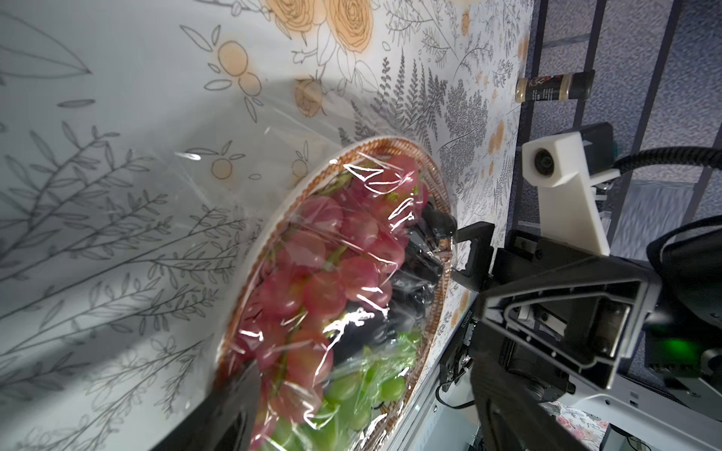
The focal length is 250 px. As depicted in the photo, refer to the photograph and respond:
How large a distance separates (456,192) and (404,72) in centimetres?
16.9

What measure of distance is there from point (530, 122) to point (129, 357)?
677 millimetres

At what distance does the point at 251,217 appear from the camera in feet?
0.394

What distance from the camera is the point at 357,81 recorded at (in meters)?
0.157

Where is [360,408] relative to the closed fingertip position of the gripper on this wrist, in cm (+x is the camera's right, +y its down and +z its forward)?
(-0.2, 4.2, 4.1)

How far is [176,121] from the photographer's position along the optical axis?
0.093 meters

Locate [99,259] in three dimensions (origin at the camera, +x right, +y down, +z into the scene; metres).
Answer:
(-0.087, 0.011, 0.083)

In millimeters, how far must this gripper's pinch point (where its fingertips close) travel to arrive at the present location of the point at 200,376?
78

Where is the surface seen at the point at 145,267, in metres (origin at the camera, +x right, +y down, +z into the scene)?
(-0.080, 0.015, 0.093)

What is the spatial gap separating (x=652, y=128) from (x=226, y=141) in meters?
0.661

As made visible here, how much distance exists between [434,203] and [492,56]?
0.272m

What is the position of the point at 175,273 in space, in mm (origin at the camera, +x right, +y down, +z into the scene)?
(-75, 19, 101)

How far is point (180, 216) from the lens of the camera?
0.323 feet

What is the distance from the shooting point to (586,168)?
0.171 meters

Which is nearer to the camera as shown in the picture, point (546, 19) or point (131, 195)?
point (131, 195)

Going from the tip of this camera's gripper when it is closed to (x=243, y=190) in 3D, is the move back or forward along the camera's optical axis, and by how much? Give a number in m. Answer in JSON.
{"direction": "forward", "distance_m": 0.020}

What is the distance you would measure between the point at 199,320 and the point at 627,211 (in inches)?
27.54

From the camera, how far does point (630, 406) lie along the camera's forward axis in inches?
11.82

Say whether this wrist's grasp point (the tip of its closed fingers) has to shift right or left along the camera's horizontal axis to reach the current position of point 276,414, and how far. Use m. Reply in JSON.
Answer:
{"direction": "left", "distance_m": 0.035}

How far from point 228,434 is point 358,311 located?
60 mm

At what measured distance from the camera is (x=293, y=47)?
12.2 centimetres

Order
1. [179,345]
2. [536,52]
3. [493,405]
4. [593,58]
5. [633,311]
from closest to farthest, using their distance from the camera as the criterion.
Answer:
1. [493,405]
2. [179,345]
3. [633,311]
4. [593,58]
5. [536,52]

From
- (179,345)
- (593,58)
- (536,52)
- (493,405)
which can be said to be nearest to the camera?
(493,405)

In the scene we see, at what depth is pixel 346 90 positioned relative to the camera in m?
0.151

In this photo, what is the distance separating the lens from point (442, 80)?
9.41 inches

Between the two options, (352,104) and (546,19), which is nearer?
(352,104)

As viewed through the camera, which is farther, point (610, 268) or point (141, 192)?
point (610, 268)
